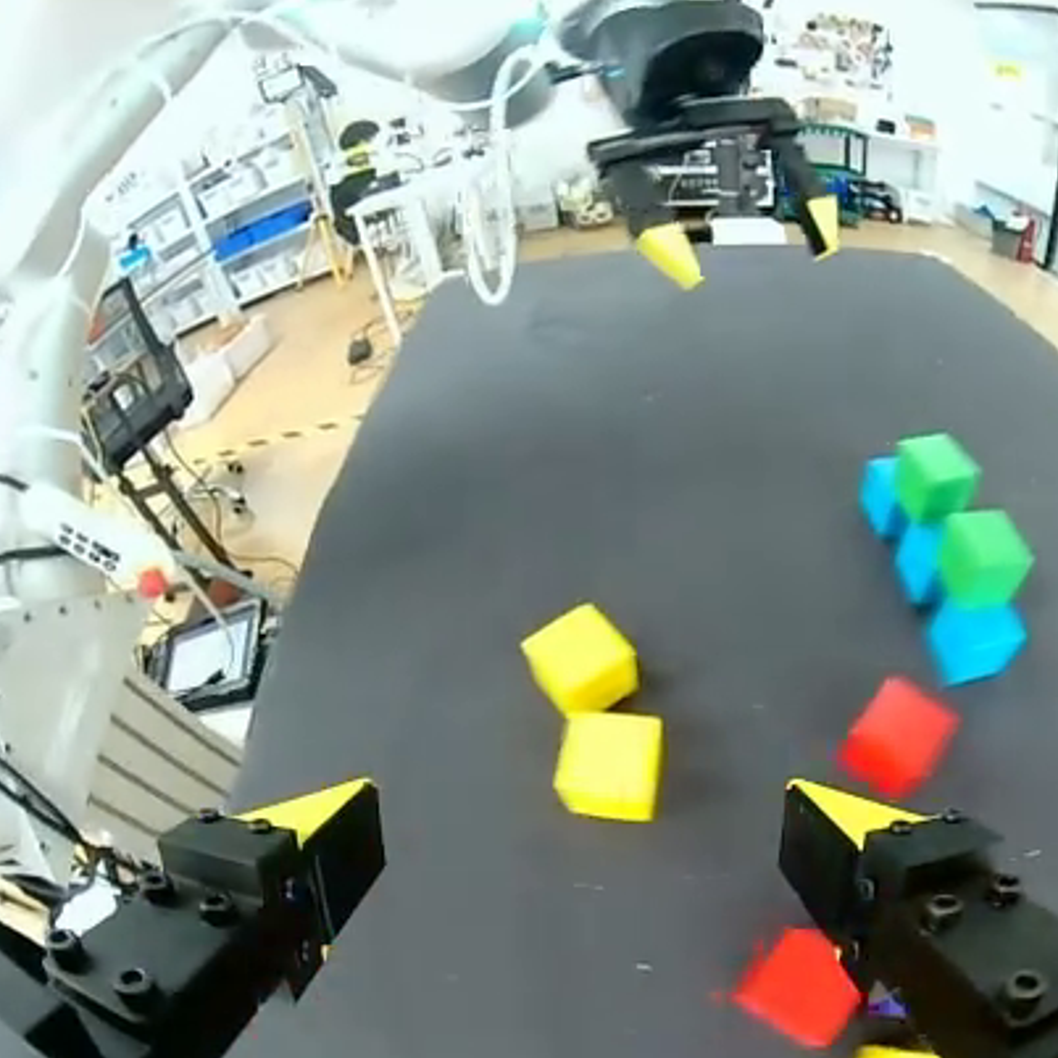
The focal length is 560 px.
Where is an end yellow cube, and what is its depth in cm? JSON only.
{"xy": [580, 659], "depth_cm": 20.7}
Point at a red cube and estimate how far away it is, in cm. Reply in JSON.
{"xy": [896, 743], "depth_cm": 16.9}
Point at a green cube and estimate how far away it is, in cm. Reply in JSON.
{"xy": [985, 554], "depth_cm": 18.0}
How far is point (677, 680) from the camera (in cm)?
23.1
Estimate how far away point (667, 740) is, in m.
0.214
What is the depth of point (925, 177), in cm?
290.5
